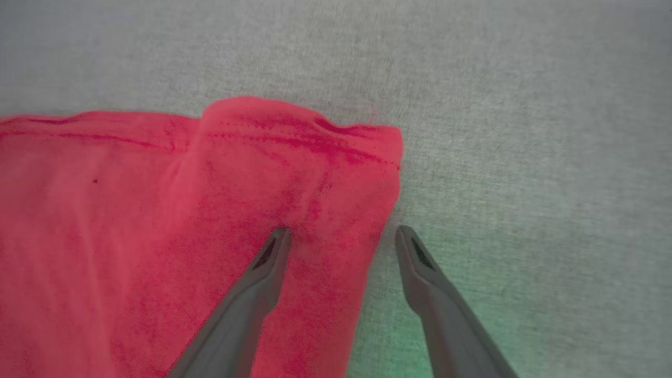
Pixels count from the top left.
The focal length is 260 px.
How far from the camera would you say the spot at pixel (376, 319) is?
=> The depth is 10.2 cm.
So how far away from us is the spot at pixel (323, 14) in this picture?
=> 12.0 cm.
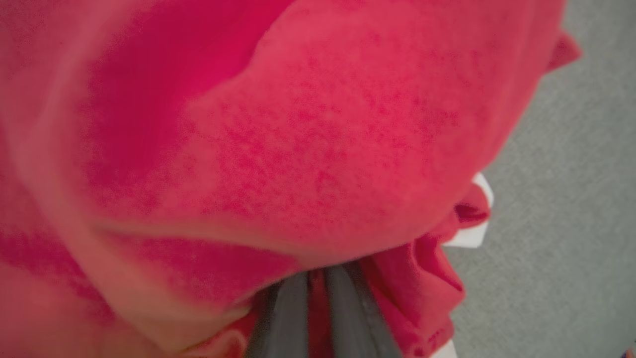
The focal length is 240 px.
How far from the camera would you say the spot at pixel (582, 170) is?
=> The depth is 11.5 cm.
So how far away from us is the spot at pixel (545, 178) in this picture?
=> 11.0 cm.
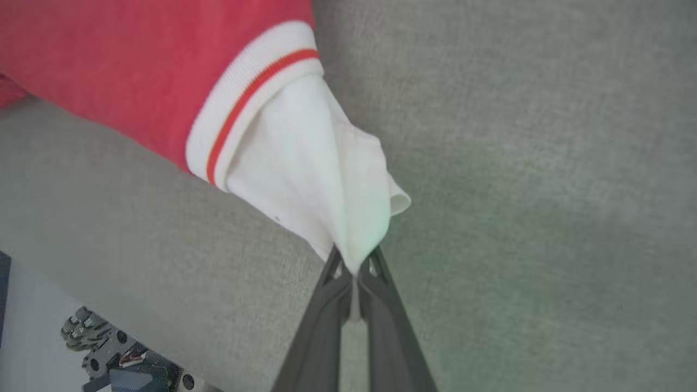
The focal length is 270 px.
How far from the camera would you say the spot at pixel (415, 319) is?
=> The depth is 14.9 cm.
So how far away from us is the spot at pixel (262, 244) in this picture?
=> 16.9 cm.
